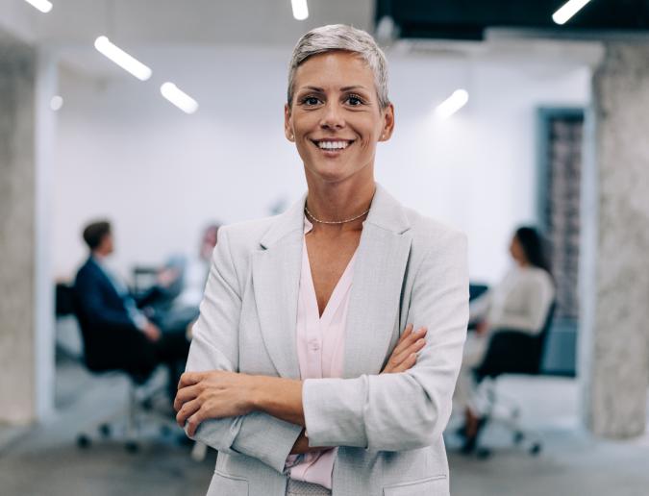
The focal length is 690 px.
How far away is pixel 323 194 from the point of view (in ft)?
4.59

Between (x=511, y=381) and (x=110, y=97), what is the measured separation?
5.80 meters

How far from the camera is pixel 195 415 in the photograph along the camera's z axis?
1345mm

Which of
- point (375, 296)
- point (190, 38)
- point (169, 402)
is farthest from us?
point (169, 402)

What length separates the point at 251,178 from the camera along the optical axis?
8.39m

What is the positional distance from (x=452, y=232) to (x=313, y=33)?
1.54 ft

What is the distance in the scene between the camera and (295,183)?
8.24 meters

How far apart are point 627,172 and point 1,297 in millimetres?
4686

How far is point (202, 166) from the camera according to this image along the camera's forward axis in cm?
847

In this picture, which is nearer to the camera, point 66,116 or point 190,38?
point 190,38

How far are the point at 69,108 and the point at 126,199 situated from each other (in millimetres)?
1326

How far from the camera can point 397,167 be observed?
7.94 meters

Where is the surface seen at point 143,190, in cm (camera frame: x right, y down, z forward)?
(-222, -70, 849)

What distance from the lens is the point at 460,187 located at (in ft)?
26.0

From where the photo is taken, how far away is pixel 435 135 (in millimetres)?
7902

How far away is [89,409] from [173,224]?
3.17 meters

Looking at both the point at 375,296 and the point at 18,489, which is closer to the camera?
the point at 375,296

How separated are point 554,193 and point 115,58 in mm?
5545

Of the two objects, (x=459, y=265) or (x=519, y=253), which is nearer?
(x=459, y=265)

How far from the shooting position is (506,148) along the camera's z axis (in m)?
7.88

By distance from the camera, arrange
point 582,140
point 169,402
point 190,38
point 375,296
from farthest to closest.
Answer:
point 582,140 → point 169,402 → point 190,38 → point 375,296

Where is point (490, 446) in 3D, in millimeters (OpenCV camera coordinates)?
(1191, 1421, 4949)

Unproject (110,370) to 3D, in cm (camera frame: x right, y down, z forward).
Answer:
(-141, 80, 453)
